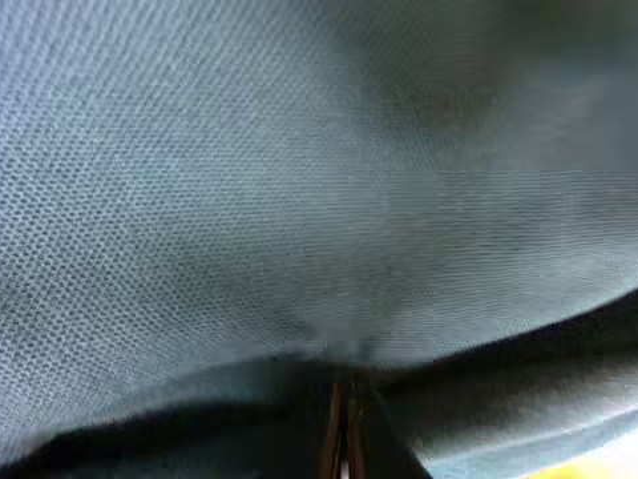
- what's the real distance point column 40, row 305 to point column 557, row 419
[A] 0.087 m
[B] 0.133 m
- B
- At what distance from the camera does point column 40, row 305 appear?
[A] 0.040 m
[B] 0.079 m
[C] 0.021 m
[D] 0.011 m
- B
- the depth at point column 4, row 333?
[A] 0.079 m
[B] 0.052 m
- A
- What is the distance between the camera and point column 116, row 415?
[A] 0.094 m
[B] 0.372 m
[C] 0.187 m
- A
